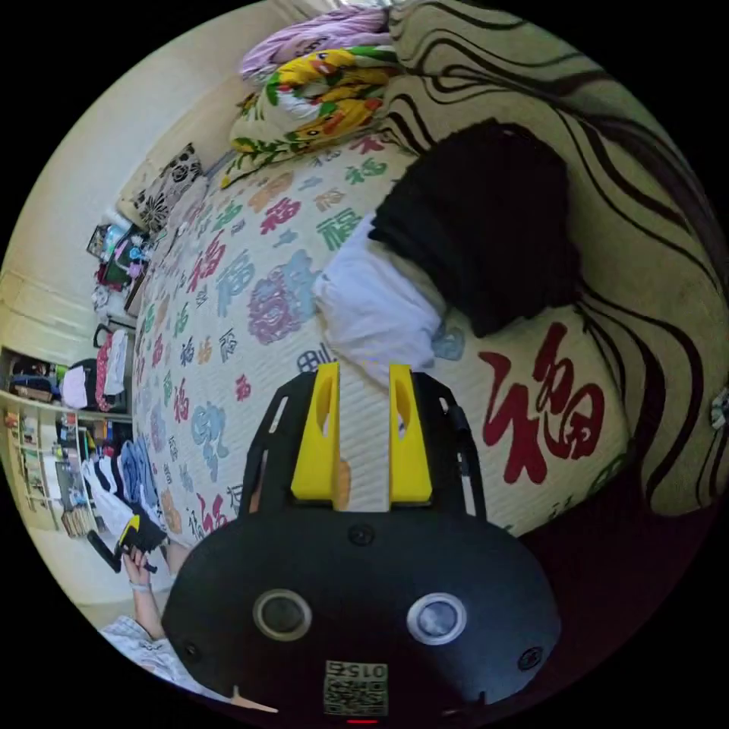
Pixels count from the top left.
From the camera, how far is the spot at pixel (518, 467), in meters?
0.19
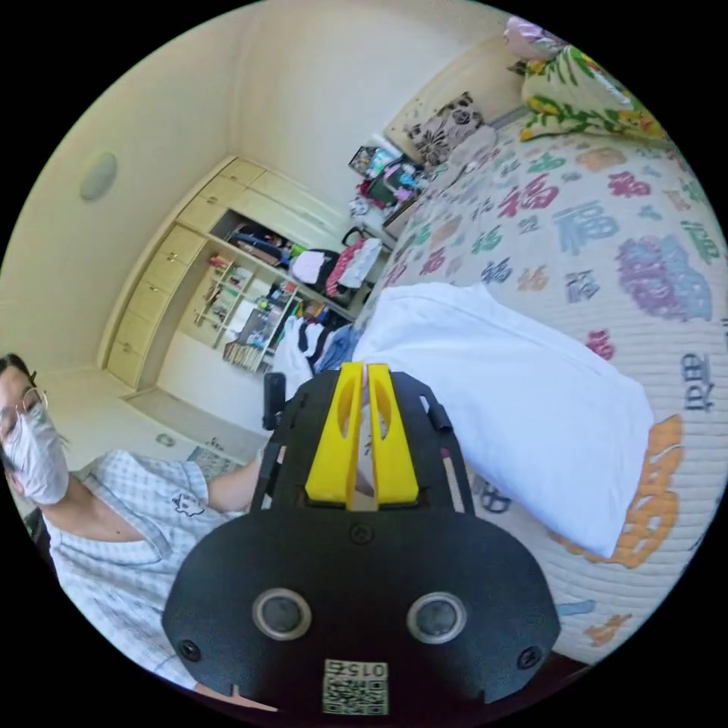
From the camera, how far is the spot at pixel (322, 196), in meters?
2.19
